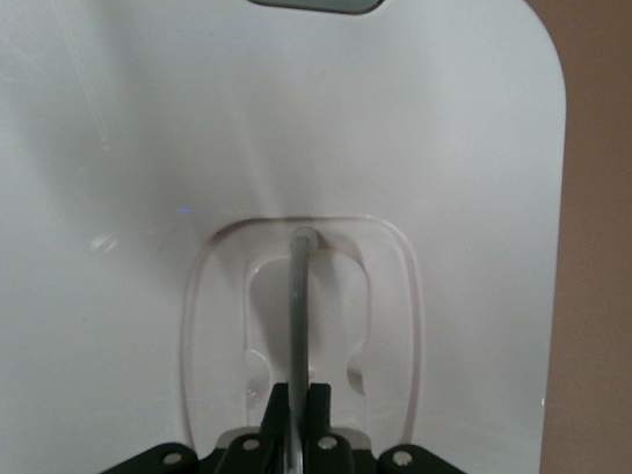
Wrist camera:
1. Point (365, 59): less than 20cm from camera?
Yes
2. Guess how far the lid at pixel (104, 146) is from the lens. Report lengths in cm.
15.7cm
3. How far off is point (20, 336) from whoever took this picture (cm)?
15.3cm
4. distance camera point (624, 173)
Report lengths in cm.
36.8cm
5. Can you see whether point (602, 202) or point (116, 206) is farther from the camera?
Point (602, 202)
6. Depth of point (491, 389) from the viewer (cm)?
19.0cm
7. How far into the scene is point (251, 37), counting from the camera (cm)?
15.8cm
